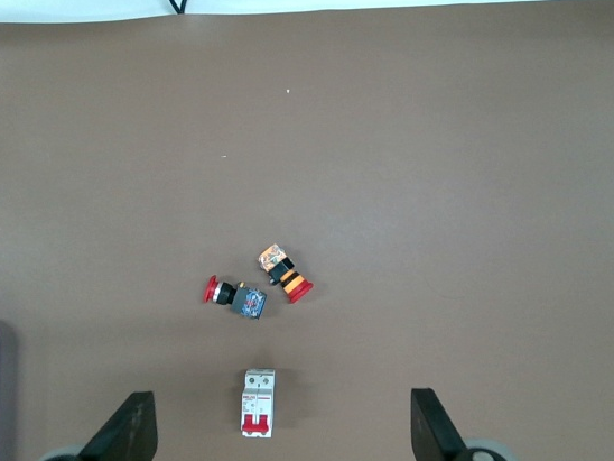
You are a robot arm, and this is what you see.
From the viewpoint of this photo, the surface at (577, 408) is 58cm away.
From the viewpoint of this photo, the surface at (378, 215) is 60cm away.
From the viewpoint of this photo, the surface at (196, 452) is 57cm away.
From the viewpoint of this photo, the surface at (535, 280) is 60cm away.
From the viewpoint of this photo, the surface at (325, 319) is 59cm away.
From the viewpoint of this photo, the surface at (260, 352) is 58cm away.
